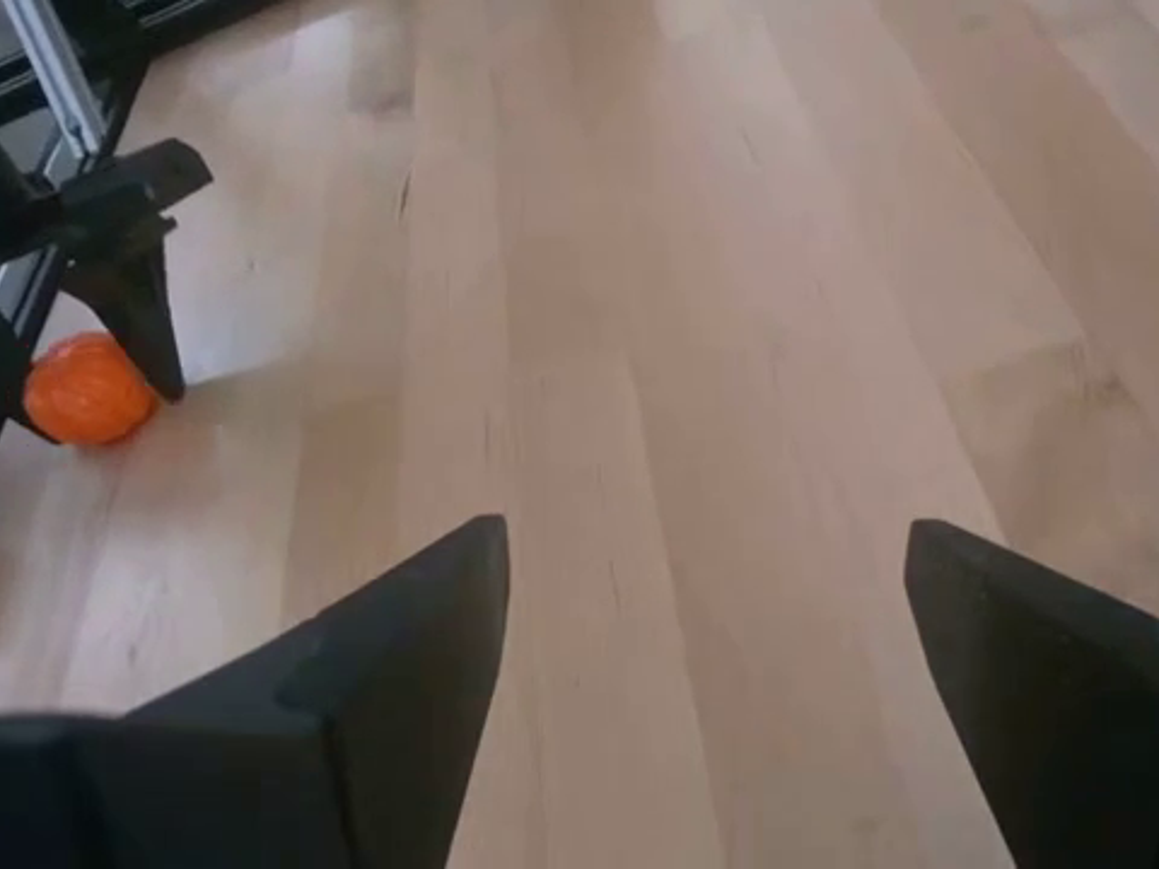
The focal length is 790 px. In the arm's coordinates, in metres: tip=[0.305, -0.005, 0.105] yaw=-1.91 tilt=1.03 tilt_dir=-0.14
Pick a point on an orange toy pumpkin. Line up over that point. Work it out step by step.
Orange toy pumpkin: pixel (92, 399)
Going straight down, the gripper lands at: (831, 756)
Gap right in the image ≈ -0.294 m
Gap up in the image ≈ 0.163 m
Image right, in the arm's axes = (cos(yaw), sin(yaw)) = (cos(-1.91), sin(-1.91)) = (-0.333, -0.943)
Image up, in the arm's axes = (-sin(yaw), cos(yaw)) = (0.943, -0.333)
Move = gap right × image right + gap up × image up = -0.294 × (-0.333, -0.943) + 0.163 × (0.943, -0.333) = (0.252, 0.223) m
Goal = tip + move = (0.305, -0.005) + (0.252, 0.223) = (0.557, 0.218) m
Length of the move = √(0.252² + 0.223²) = 0.337 m
Lined up to begin with (within 0.02 m)? 0.337 ≥ 0.02, so no
